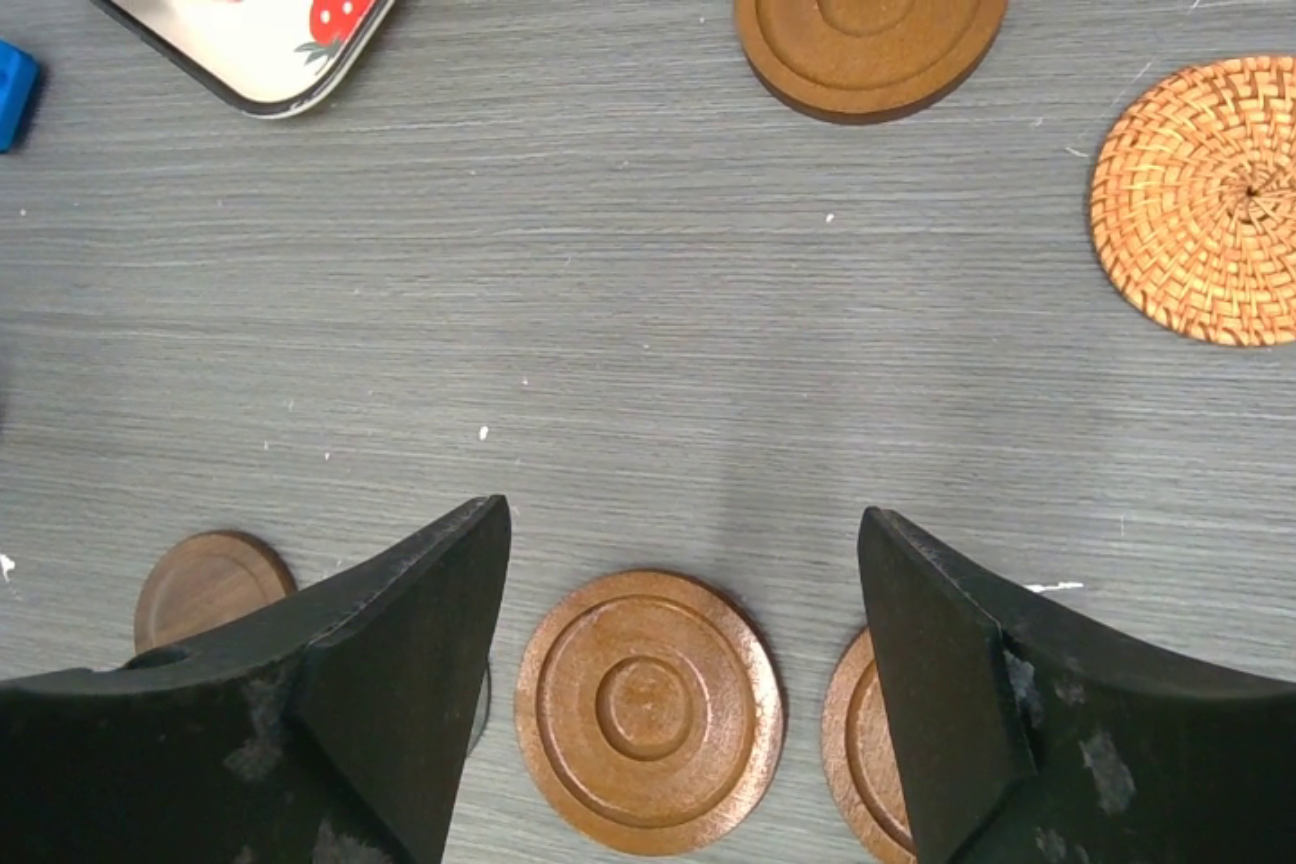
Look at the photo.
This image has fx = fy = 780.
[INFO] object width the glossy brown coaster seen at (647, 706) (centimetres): 10.8
